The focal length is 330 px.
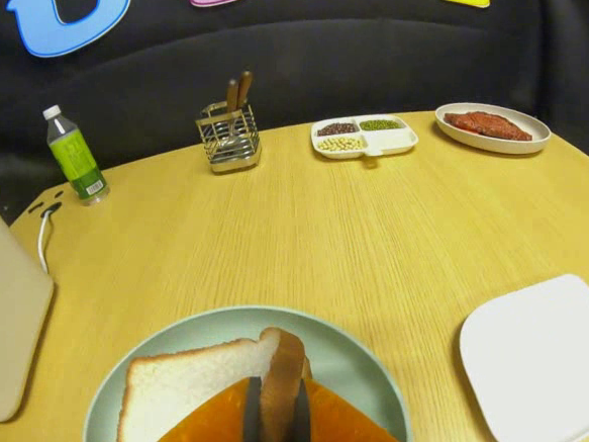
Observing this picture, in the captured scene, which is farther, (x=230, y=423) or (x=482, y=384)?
(x=482, y=384)

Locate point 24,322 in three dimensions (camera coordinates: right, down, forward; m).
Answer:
(-0.260, 0.102, 0.225)

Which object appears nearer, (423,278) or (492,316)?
(492,316)

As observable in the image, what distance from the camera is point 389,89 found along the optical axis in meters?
0.634

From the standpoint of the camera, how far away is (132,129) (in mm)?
643

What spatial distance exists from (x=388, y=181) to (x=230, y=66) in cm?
42.0

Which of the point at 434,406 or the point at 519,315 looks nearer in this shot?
the point at 434,406

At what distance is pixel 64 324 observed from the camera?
27.2 centimetres

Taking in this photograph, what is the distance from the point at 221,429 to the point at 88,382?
20.5 centimetres

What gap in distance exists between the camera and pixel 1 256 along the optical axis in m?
0.222

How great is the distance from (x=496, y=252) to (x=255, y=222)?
262mm

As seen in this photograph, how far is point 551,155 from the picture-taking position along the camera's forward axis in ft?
1.328

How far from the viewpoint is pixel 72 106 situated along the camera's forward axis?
0.582 metres

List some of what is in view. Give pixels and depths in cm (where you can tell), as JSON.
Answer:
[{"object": "wooden table", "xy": [335, 222], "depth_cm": 35.5}, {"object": "bread slice", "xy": [285, 373]}, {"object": "green plate", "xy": [354, 364], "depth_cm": 19.3}, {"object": "utensil rack", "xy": [229, 137], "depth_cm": 48.2}]

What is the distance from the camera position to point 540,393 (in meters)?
0.148

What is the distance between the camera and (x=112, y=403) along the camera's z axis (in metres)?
0.180

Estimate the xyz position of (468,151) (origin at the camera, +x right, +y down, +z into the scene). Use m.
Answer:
(0.261, -0.127, 0.444)

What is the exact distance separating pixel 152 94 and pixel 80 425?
66.3 cm
